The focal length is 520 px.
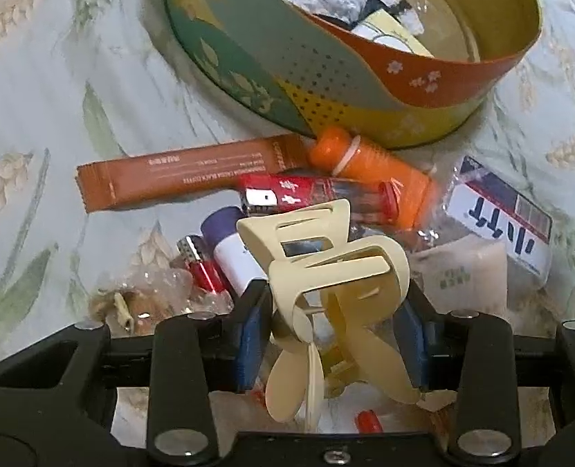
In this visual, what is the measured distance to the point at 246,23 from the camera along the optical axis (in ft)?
0.863

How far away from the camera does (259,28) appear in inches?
10.29

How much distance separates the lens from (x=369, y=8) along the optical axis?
0.360 m

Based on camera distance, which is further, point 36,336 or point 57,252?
point 57,252

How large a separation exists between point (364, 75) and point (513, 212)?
122 mm

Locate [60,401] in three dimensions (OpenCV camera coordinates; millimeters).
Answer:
(-34, 26, 71)

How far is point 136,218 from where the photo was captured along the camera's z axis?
0.249 m

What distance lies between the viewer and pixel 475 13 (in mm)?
401

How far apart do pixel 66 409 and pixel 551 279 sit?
0.320 meters

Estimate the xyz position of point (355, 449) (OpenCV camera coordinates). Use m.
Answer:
(0.008, 0.029, 0.065)

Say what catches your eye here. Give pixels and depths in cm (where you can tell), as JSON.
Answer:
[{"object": "round tin", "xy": [270, 23], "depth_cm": 25.6}, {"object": "brown stick sachet", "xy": [191, 173], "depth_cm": 26.6}, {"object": "pale tissue packet", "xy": [461, 279], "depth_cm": 22.5}, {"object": "purple cap", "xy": [221, 225], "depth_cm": 24.9}, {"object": "red lighter", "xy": [319, 194]}, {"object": "orange tube", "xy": [374, 168], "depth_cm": 29.0}]

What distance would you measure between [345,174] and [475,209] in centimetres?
7.7

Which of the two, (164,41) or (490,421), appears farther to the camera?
(164,41)

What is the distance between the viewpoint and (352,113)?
0.290m

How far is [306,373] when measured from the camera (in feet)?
0.450

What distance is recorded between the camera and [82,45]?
0.912 ft

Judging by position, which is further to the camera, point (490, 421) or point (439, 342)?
point (439, 342)

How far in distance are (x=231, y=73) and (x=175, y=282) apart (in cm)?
13.1
